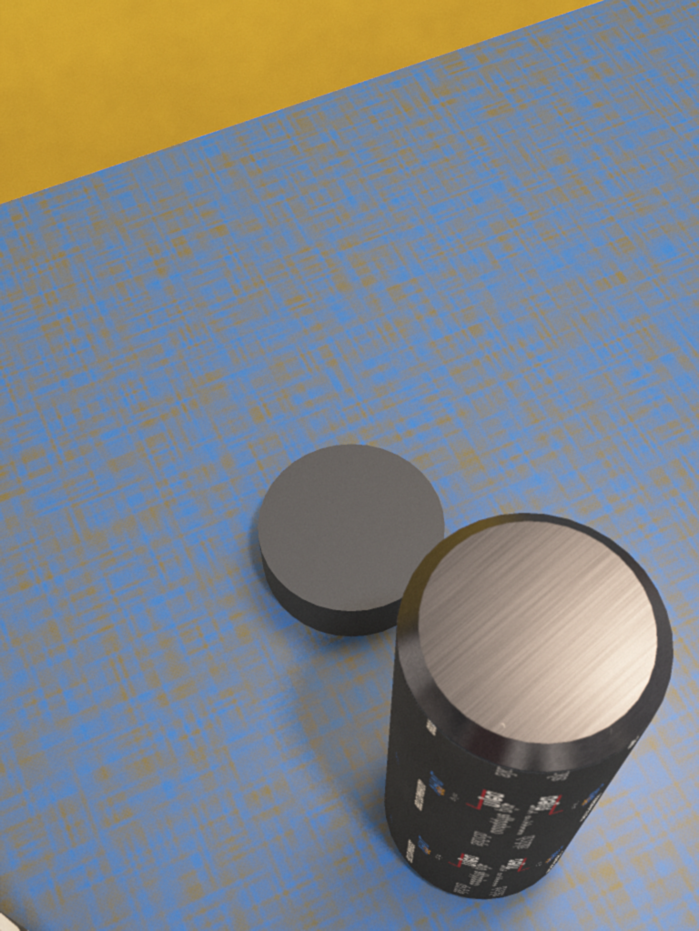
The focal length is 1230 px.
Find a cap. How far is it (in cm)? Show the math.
Pixel: (347, 536)
Edges: (298, 620), (389, 452)
Span in the image = sqrt((389 - 298)^2 + (620 - 452)^2) = 191 px
Real span ≈ 5.9 cm
Depth = focal length * real span / span in the image = 1230 * 5.9 / 191 = 38.0 cm
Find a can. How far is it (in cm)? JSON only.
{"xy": [516, 696], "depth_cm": 22.6}
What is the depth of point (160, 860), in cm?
34.2
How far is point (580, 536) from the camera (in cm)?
24.2
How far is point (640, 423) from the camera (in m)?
0.411
